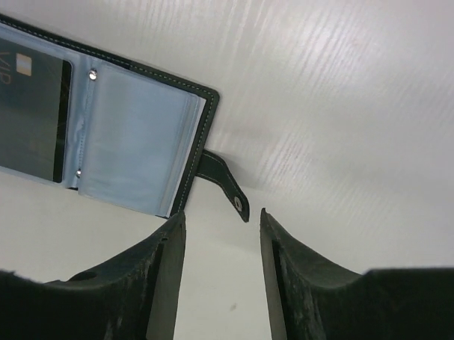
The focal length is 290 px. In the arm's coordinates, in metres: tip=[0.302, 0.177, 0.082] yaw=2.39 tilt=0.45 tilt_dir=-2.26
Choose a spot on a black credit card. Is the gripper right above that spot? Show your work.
Black credit card: pixel (32, 80)
Going straight down, the gripper lands at: (228, 174)
Error right in the image ~ -0.117 m
Error up in the image ~ 0.064 m
Image right, in the arm's axes = (cos(yaw), sin(yaw)) = (cos(2.39), sin(2.39)) = (-0.731, 0.683)
Image up, in the arm's axes = (-sin(yaw), cos(yaw)) = (-0.683, -0.731)
Move = error right * image right + error up * image up = -0.117 * (-0.731, 0.683) + 0.064 * (-0.683, -0.731) = (0.042, -0.127) m
Goal = tip + move = (0.302, 0.177) + (0.042, -0.127) = (0.344, 0.050) m
Distance to move = sqrt(0.042**2 + (-0.127)**2) = 0.134 m
Lined up (within 0.02 m)? 0.134 >= 0.02, so no
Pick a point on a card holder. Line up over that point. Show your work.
Card holder: pixel (140, 119)
Going straight down, the gripper lands at: (228, 174)
Error right in the image ~ -0.056 m
Error up in the image ~ 0.038 m
Image right, in the arm's axes = (cos(yaw), sin(yaw)) = (cos(2.39), sin(2.39)) = (-0.731, 0.683)
Image up, in the arm's axes = (-sin(yaw), cos(yaw)) = (-0.683, -0.731)
Move = error right * image right + error up * image up = -0.056 * (-0.731, 0.683) + 0.038 * (-0.683, -0.731) = (0.015, -0.066) m
Goal = tip + move = (0.302, 0.177) + (0.015, -0.066) = (0.317, 0.111) m
Distance to move = sqrt(0.015**2 + (-0.066)**2) = 0.068 m
Lined up already (within 0.02 m)? 0.068 >= 0.02, so no
